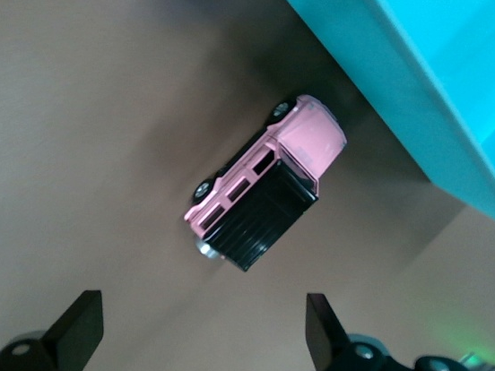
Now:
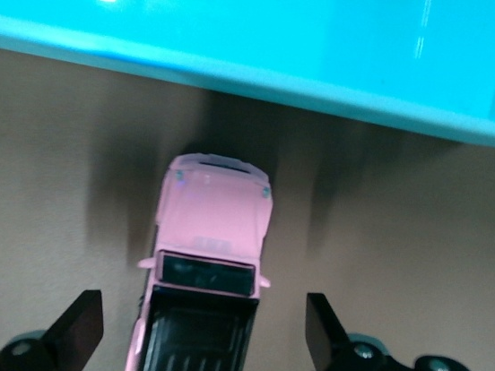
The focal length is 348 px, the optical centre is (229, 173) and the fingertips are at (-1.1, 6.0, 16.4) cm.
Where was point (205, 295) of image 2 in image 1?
[294, 181]
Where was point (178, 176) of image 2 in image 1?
[310, 107]
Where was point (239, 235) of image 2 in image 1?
[319, 159]
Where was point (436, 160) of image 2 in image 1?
[404, 182]
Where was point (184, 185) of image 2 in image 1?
[311, 114]
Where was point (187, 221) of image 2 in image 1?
[301, 135]
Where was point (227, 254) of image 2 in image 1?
[307, 166]
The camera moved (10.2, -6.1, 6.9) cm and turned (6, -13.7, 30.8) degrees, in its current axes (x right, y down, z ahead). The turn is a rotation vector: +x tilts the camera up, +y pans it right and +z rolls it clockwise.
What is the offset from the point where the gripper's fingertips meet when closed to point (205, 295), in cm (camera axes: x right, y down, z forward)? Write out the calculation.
Same point in image 1: (294, 181)
Lens distortion: small
Without the rotation = (294, 181) rotated by (-6, 13.7, -30.8) degrees = (386, 158)
Disparity in x = 386 - 205 = 181 px
Pixels from centre = 386 - 229 = 157 px
Depth = (focal length * move right - pixels from centre * move ahead) / disparity = (348 * 10.2 - 157 * 6.9) / 181 = (3549.6 - 1083.3) / 181 = 2466.3 / 181 = 13.6 cm
Right of the camera = (x - centre x) * depth / focal length = (205 - 229) * 13.6 / 348 = -0.9 cm
Down from the camera = (y - centre y) * depth / focal length = (295 - 173) * 13.6 / 348 = 4.8 cm
Offset = (right, down, depth) - fingertips = (-0.9, 4.8, 13.6) - (-1.1, 6.0, 16.4) = (0.2, -1.2, -2.8) cm
Between the fingers? maybe
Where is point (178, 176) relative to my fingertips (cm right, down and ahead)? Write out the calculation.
Same point in image 1: (310, 107)
Lens distortion: small
Without the rotation = (310, 107) rotated by (-6, 13.7, -30.8) degrees = (358, 83)
Disparity in x = 358 - 178 = 180 px
Pixels from centre = 358 - 229 = 129 px
Depth = (focal length * move right - pixels from centre * move ahead) / disparity = (348 * 10.2 - 129 * 6.9) / 180 = (3549.6 - 890.1) / 180 = 2659.5 / 180 = 14.8 cm
Right of the camera = (x - centre x) * depth / focal length = (178 - 229) * 14.8 / 348 = -2.2 cm
Down from the camera = (y - centre y) * depth / focal length = (176 - 173) * 14.8 / 348 = 0.1 cm
Offset = (right, down, depth) - fingertips = (-2.2, 0.1, 14.8) - (-1.1, 6.0, 16.4) = (-1.1, -5.9, -1.6) cm
Between the fingers? no
